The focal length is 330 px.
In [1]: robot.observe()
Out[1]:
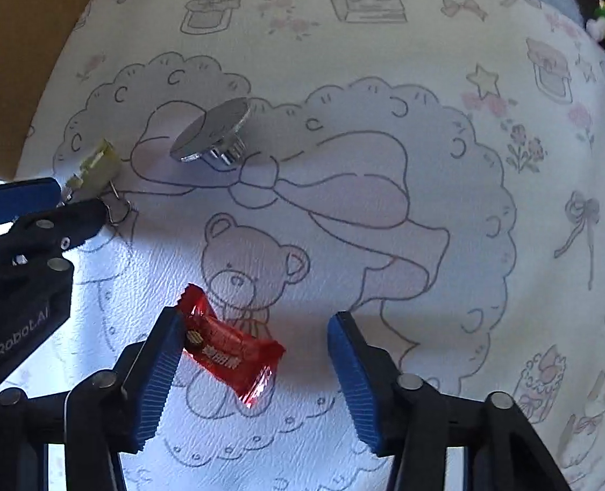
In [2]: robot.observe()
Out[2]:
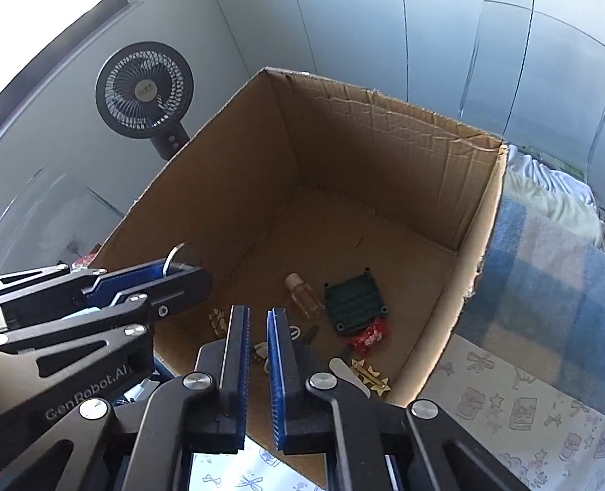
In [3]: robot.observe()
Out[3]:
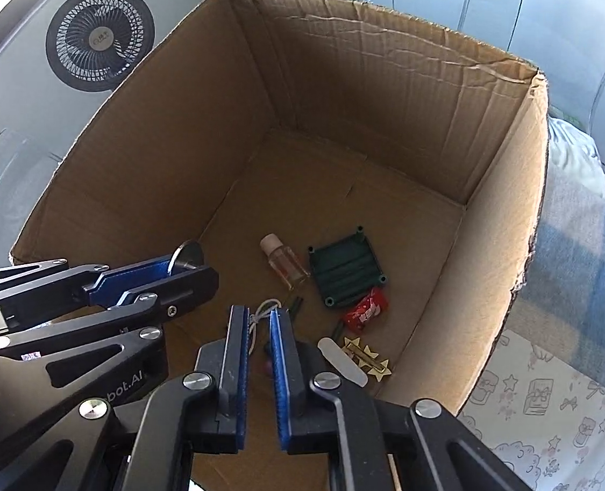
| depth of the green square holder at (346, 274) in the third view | 33.2 cm. |
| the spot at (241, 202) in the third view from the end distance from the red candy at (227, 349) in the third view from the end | 5.8 cm. |
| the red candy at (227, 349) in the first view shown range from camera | 11.3 cm. |
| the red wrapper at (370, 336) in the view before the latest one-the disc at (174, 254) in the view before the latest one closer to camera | The disc. |
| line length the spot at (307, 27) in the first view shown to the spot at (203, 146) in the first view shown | 7.9 cm. |
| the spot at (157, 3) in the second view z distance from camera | 95.4 cm. |
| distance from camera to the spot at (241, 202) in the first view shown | 13.1 cm. |
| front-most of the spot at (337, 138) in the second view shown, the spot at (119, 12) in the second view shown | The spot at (337, 138) in the second view shown. |
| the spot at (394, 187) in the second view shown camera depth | 40.1 cm. |
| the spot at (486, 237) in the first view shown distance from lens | 12.3 cm. |
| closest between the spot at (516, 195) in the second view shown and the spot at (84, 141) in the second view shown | The spot at (516, 195) in the second view shown. |
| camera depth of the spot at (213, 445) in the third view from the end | 12.6 cm. |
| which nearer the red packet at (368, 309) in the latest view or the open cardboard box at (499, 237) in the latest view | The open cardboard box. |
